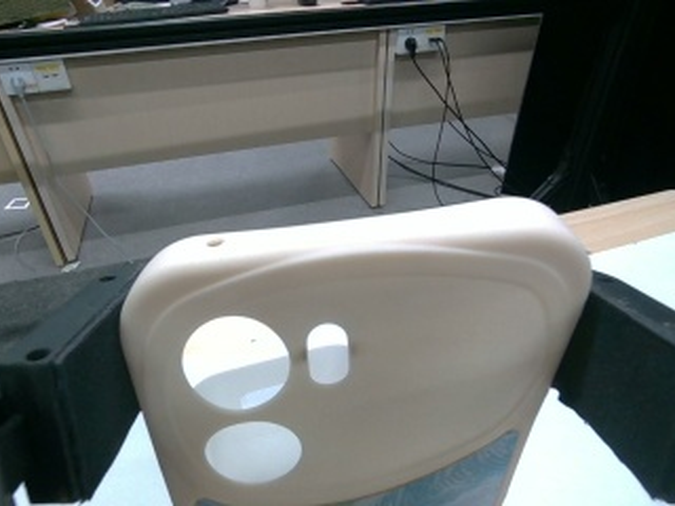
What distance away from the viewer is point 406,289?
7.6 cm

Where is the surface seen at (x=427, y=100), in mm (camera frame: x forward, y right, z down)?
(1685, 324, -557)

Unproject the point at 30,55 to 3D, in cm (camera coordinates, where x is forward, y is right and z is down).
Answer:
(93.7, -65.8, -42.4)

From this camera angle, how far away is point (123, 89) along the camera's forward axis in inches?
54.92

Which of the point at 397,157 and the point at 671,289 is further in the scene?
the point at 397,157

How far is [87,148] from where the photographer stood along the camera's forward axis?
1475mm

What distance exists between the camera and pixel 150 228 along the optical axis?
182.1 cm

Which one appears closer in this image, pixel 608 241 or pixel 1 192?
pixel 608 241

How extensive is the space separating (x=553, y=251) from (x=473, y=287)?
15mm

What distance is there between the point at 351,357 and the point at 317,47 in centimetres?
156.7

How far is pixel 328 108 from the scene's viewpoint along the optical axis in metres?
1.623

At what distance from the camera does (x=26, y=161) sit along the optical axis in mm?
1412

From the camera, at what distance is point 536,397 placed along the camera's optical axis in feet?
0.303

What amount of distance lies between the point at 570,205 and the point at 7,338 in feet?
5.832

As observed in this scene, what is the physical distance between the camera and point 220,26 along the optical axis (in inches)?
40.47

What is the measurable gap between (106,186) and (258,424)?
93.38 inches

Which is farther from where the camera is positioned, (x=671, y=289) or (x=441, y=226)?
(x=671, y=289)

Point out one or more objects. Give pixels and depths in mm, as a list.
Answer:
- phone case [361, 357]: 81 mm
